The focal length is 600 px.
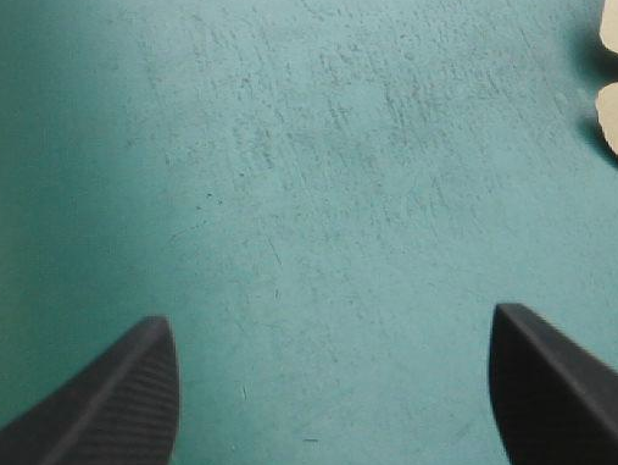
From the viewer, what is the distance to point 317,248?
0.445 metres

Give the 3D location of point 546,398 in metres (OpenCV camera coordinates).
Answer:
(0.036, 0.025, 0.094)

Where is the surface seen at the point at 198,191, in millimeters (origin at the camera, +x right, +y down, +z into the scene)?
(-84, -32, 460)

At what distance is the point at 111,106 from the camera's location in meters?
0.488

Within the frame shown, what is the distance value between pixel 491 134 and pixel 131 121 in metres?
0.295

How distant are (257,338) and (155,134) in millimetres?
185

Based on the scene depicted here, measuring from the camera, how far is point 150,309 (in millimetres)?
420

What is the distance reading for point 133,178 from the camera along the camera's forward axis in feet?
1.515

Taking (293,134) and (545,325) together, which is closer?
(545,325)

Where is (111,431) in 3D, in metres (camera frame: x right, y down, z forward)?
(-0.028, 0.028, 0.090)

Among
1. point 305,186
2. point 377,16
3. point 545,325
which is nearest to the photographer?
point 545,325

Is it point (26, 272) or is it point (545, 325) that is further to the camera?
point (26, 272)

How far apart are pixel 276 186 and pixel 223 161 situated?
46mm

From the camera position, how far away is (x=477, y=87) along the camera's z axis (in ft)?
1.695

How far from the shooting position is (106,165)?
18.31 inches

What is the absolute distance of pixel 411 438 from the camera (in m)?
0.393

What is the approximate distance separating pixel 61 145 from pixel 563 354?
1.473ft

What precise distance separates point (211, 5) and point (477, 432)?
41.4cm

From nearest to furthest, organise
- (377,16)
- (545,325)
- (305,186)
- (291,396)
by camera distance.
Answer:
1. (545,325)
2. (291,396)
3. (305,186)
4. (377,16)

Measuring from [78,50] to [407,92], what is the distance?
0.923 feet

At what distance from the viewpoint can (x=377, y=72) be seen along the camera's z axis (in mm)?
518

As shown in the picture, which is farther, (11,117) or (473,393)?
(11,117)

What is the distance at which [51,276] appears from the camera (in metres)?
0.426
